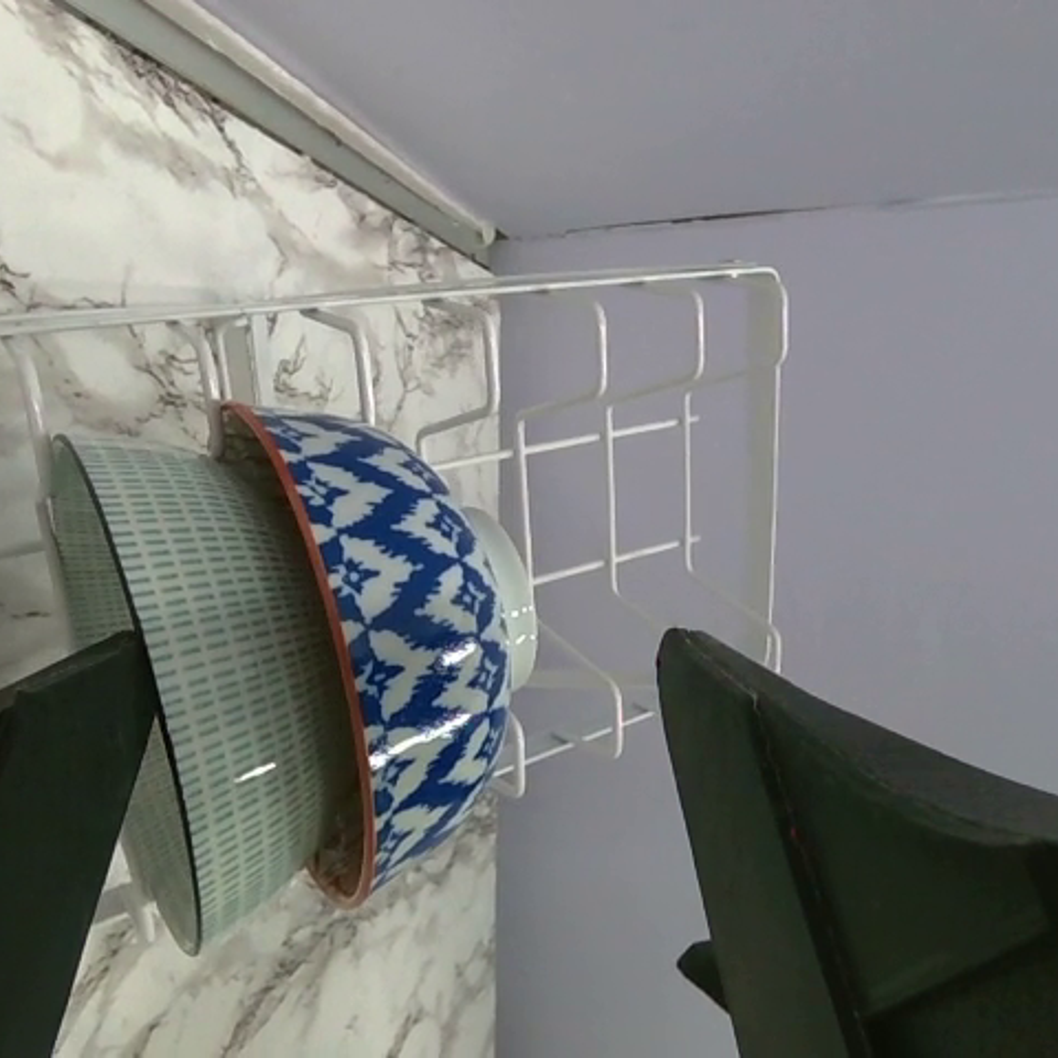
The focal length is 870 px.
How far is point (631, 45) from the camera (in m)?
0.384
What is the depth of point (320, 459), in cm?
16.6
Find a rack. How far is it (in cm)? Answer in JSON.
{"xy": [225, 336], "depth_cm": 34.6}
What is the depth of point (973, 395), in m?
0.588
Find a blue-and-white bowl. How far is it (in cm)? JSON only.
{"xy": [406, 583], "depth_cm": 15.8}
